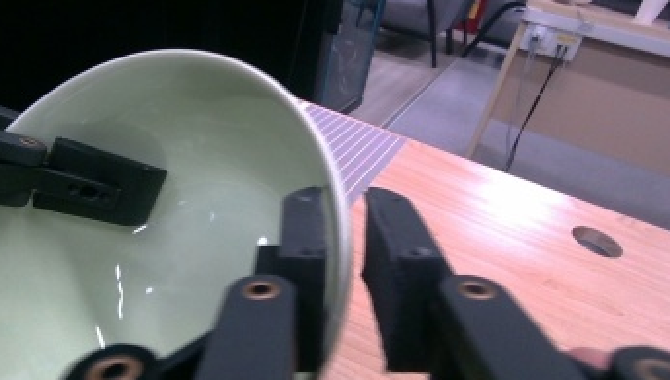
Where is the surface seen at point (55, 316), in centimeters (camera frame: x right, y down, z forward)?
(-9.9, 4.5, 14.2)

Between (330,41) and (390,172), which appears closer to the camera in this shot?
(390,172)

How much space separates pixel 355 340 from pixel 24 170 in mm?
235

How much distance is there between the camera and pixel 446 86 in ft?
9.38

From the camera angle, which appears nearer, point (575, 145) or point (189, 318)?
point (189, 318)

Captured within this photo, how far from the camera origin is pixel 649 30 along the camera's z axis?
4.409 ft

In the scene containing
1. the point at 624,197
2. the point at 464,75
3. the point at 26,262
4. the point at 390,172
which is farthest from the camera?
the point at 464,75

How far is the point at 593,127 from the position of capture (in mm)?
1488

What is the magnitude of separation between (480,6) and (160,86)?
14.195 ft

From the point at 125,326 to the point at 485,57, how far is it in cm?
395.5

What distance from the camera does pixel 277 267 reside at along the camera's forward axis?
74 mm

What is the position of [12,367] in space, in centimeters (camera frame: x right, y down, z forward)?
(-9.5, 5.3, 11.8)

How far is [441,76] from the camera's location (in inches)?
119.21

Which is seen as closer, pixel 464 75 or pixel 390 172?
pixel 390 172

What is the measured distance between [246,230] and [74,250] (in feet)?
0.22

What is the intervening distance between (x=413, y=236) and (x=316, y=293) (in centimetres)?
2.2

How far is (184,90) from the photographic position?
140 millimetres

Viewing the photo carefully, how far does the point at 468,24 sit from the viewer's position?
3.98 meters

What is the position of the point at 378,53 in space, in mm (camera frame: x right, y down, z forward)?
(322, -1016, 3199)

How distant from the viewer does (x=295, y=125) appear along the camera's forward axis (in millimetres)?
118

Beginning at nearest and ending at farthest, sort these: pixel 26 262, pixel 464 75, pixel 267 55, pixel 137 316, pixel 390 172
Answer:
pixel 26 262 → pixel 137 316 → pixel 390 172 → pixel 267 55 → pixel 464 75

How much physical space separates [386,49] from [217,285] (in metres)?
3.40

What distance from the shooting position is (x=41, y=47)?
97.6cm
